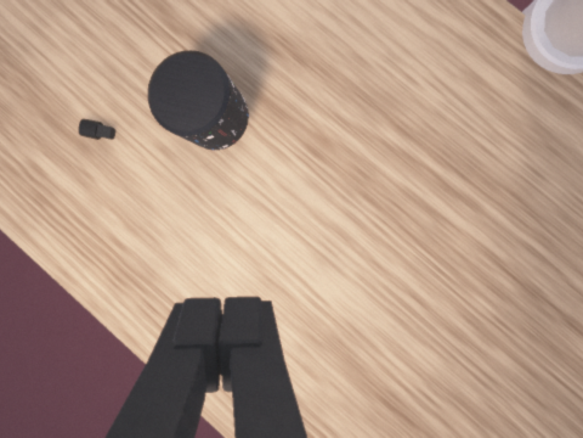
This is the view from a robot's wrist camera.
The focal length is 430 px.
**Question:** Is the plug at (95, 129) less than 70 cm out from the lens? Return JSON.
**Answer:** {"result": true}

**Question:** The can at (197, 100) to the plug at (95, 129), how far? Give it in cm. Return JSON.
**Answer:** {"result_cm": 17.1}

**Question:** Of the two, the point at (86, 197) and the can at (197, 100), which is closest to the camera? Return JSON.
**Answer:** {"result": "can at (197, 100)"}

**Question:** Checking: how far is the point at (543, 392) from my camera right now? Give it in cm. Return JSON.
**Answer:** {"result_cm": 46.7}

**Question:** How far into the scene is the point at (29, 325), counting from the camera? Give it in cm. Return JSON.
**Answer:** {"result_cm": 138.0}

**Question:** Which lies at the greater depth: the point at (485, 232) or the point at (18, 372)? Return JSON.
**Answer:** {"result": "point at (18, 372)"}

